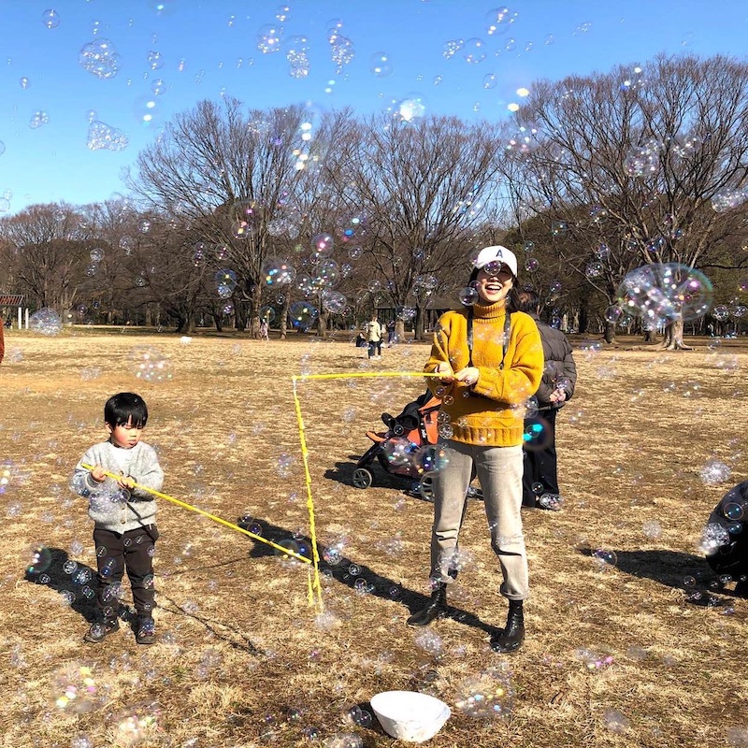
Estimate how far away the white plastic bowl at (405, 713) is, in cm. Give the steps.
Edges: (369, 702), (450, 714)
Physical size ≈ 35.8 cm
Size in pixels = √((450 − 369)² + (714 − 702)²) = 82 px
Focal length ≈ 640 px
Distance = focal length × physical size ÷ size in pixels = 640 × 35.8 ÷ 82 = 279.4 cm
